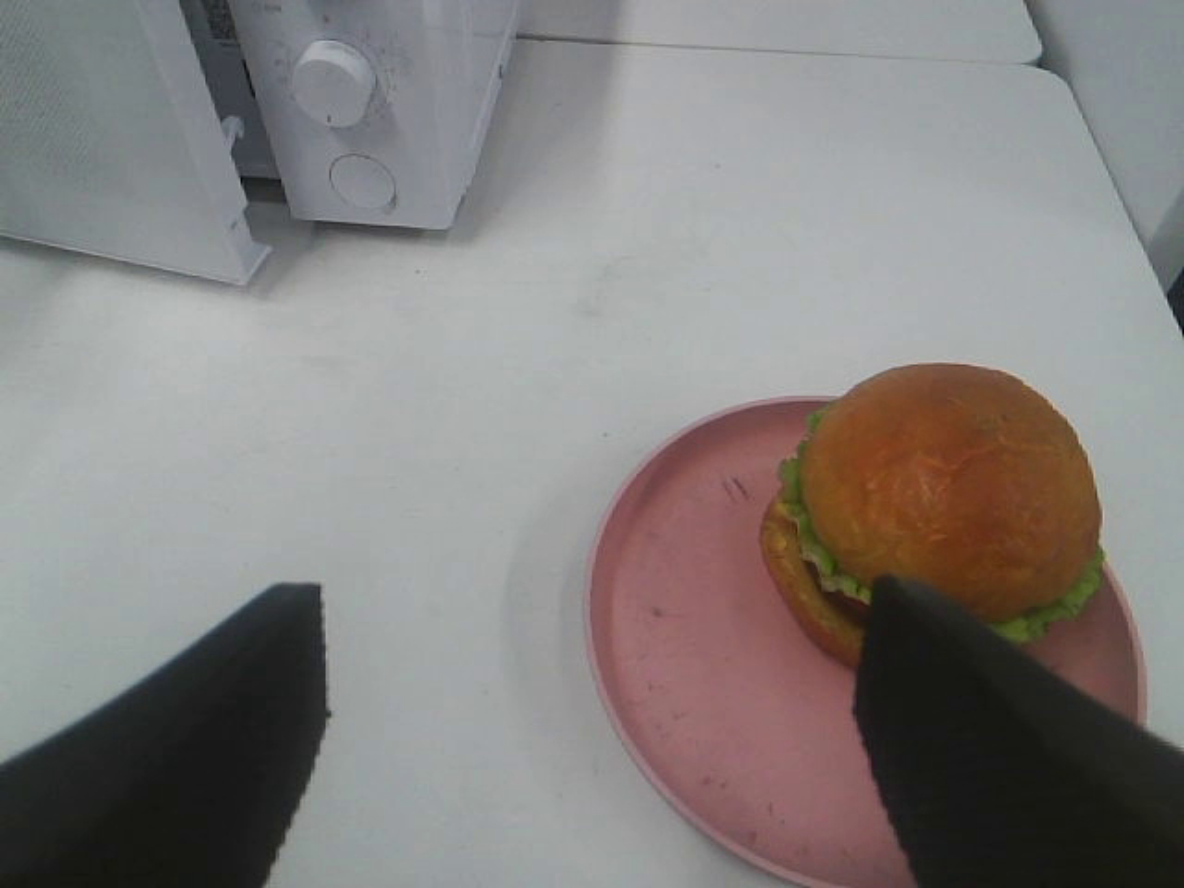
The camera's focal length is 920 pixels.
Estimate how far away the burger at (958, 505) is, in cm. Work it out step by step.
Real size: about 12.3 cm
Edges: (762, 534), (1095, 486)
Size in pixels = sqrt((1095 - 762)^2 + (534 - 486)^2) = 336 px
Distance = focal length * real size / size in pixels = 920 * 12.3 / 336 = 33.7 cm
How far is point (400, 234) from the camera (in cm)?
55.0
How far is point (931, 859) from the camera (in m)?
0.102
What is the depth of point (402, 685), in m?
0.366
